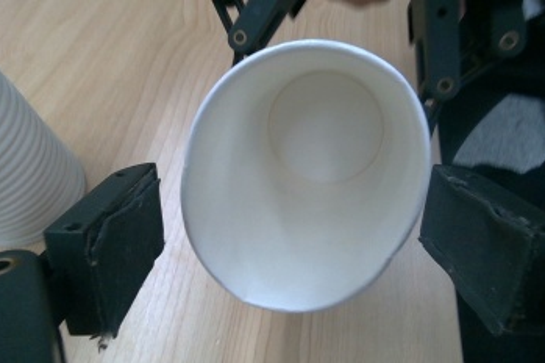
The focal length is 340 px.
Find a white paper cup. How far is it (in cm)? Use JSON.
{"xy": [306, 163], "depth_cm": 13.3}
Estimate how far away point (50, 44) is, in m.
0.29
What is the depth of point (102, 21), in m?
0.31
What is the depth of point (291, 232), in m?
0.11
